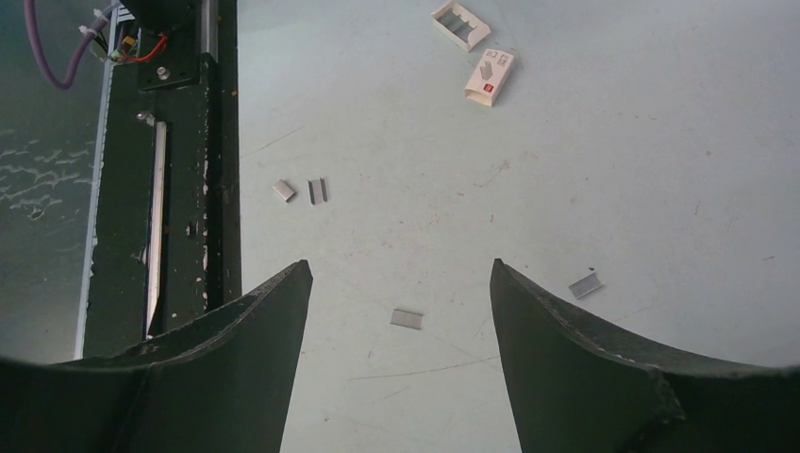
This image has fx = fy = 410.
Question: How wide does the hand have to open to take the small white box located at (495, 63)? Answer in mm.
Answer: That'd be about 32 mm.

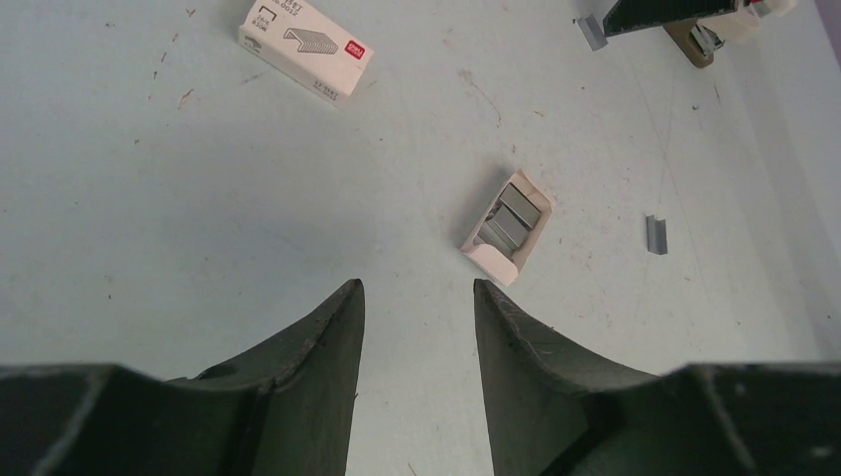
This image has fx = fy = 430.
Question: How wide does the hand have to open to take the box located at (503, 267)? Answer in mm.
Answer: That'd be about 33 mm.

